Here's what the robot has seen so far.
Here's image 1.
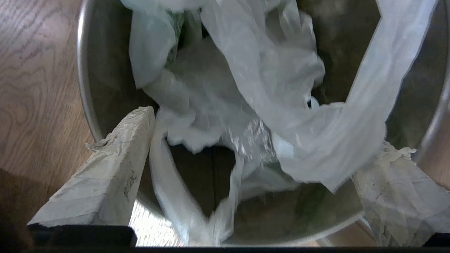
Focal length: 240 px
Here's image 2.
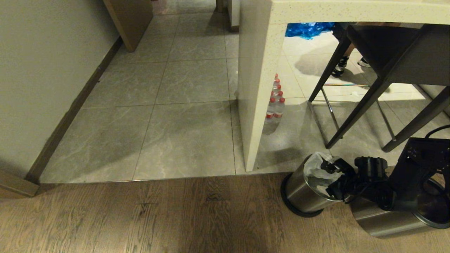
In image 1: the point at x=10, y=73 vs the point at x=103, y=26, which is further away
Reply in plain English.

The point at x=10, y=73, it's more distant.

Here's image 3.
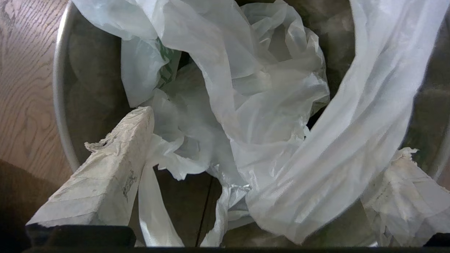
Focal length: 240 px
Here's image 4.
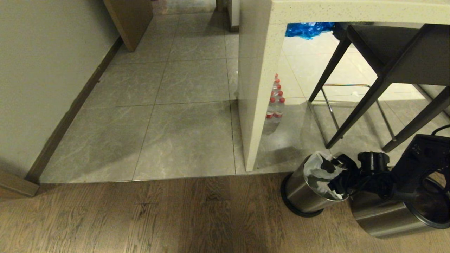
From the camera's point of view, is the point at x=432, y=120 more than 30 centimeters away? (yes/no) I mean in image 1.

no

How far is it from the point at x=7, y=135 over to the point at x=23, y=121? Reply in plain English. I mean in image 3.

My estimate is 4.5 centimeters.

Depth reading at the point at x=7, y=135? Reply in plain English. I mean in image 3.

Depth: 43.2 centimeters.

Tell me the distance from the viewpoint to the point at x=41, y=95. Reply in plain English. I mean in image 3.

41.7 centimeters, roughly.

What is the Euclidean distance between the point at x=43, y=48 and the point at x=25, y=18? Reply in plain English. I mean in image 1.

Roughly 4.8 centimeters.

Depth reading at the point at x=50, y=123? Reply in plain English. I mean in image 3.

Roughly 42.6 centimeters from the viewpoint.

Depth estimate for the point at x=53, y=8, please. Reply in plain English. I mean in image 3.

The point at x=53, y=8 sits about 39.2 centimeters away.

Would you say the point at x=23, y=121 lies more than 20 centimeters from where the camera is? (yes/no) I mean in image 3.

yes

